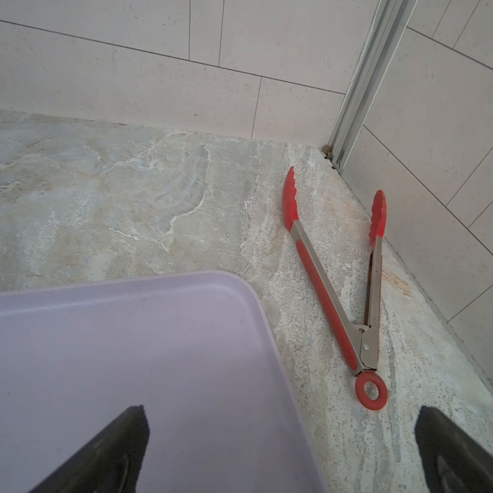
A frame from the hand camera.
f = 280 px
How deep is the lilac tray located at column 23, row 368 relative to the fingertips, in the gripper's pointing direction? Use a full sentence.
The gripper's remaining advance to be level with the lilac tray is 5.4 cm.
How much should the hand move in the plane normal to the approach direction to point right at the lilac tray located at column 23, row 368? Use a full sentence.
To line the gripper up with the lilac tray located at column 23, row 368 in its own frame, it should move 14.1 cm left and 2.9 cm down.
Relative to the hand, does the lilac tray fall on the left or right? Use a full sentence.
Horizontally, the lilac tray is offset from the gripper to the left.
